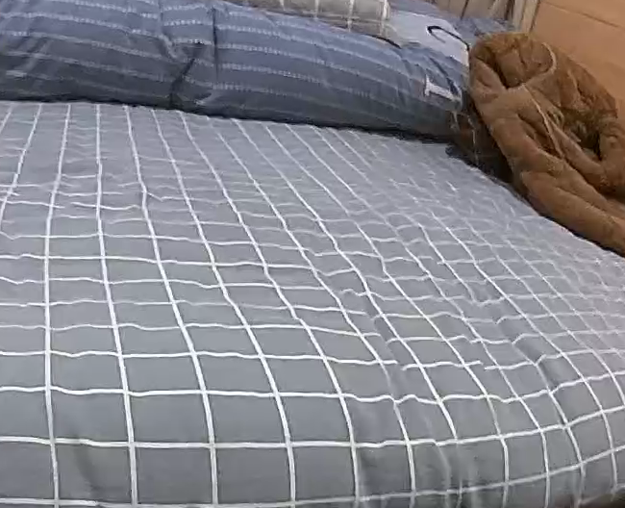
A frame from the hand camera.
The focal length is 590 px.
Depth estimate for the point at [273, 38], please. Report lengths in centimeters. approximately 105.8 cm
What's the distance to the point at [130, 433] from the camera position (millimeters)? approximately 321 mm
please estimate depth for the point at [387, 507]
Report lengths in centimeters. approximately 37.7 cm
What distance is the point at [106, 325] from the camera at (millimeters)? approximately 403 mm
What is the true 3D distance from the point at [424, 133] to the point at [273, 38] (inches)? approximately 16.1 in
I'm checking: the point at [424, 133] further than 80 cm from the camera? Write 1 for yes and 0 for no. 1
